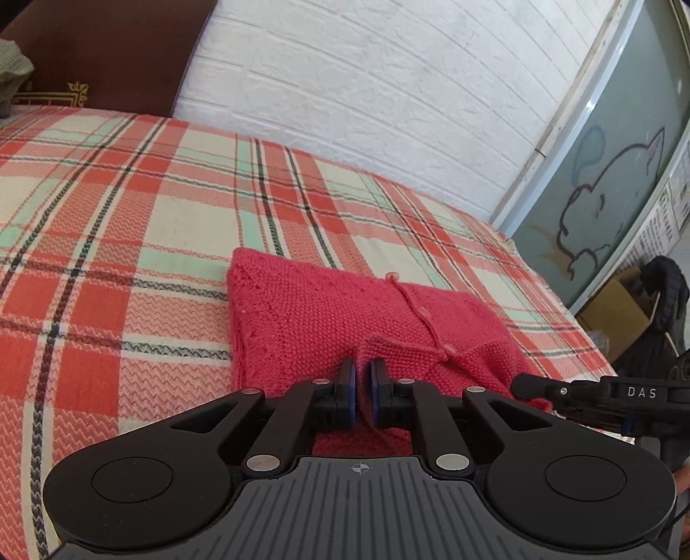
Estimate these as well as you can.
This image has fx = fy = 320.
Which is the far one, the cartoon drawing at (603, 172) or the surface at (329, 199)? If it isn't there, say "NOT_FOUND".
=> the cartoon drawing at (603, 172)
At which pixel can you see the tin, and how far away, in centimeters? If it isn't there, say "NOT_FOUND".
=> NOT_FOUND
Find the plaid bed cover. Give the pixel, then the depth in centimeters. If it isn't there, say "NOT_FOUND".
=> (108, 240), 17.1 centimetres
